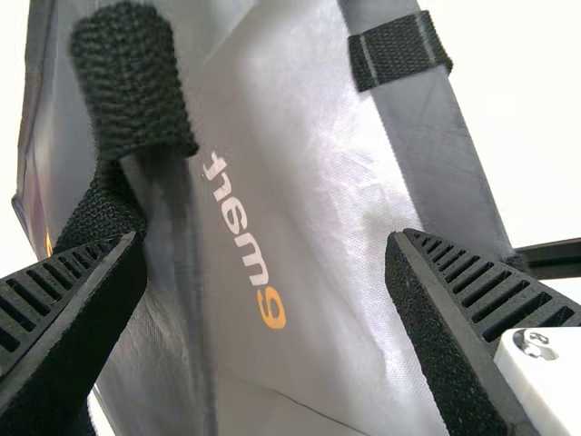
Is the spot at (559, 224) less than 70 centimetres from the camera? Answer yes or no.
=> yes
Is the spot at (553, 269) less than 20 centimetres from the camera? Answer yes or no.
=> no
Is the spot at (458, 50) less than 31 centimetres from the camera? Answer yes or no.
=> no
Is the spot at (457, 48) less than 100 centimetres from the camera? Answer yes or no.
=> yes
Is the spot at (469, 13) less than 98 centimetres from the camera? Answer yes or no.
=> yes
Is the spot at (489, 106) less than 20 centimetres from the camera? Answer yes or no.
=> no
